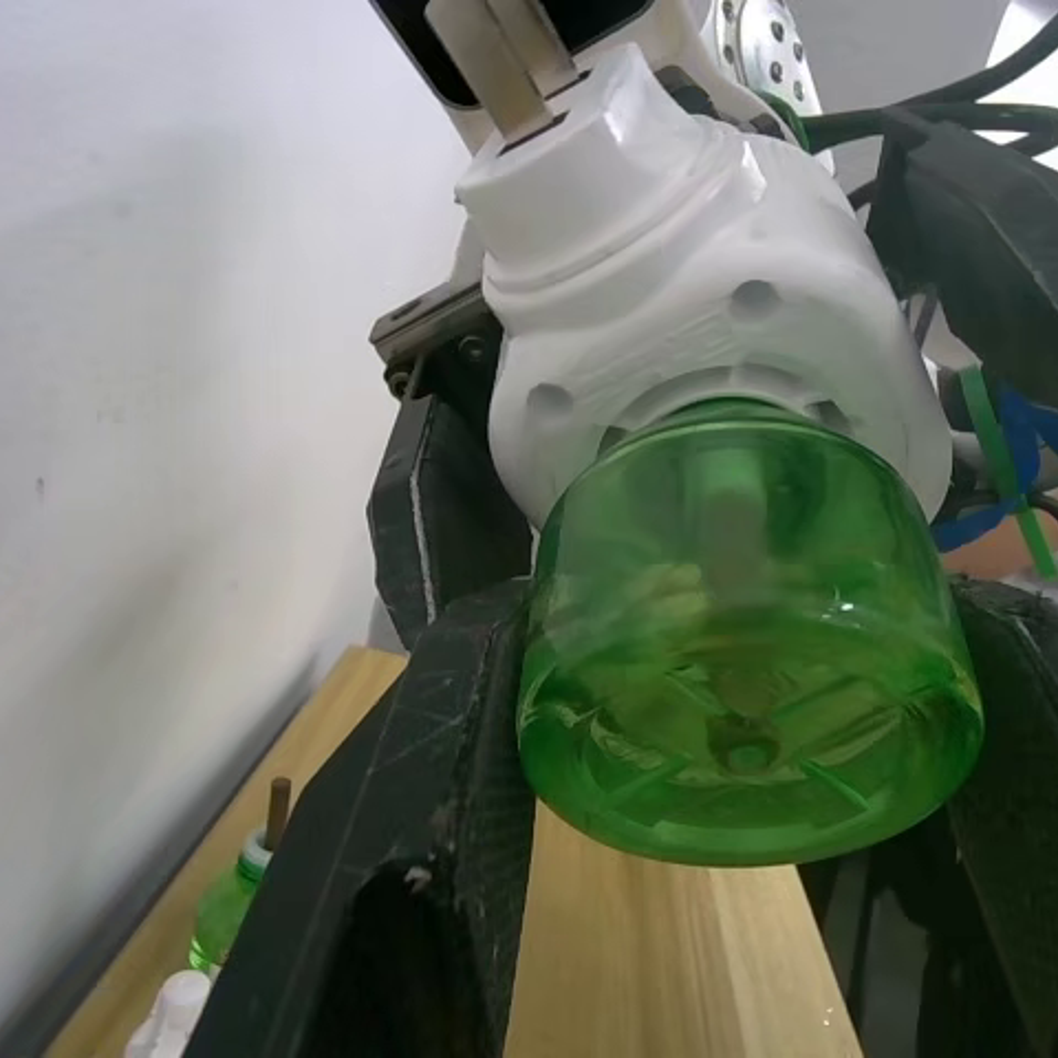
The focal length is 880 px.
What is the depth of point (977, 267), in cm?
9.9
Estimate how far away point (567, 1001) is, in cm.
32.7
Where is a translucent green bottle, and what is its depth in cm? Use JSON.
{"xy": [739, 640], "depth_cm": 7.9}
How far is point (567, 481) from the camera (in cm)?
10.9
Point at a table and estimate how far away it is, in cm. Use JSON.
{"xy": [673, 948], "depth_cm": 36.9}
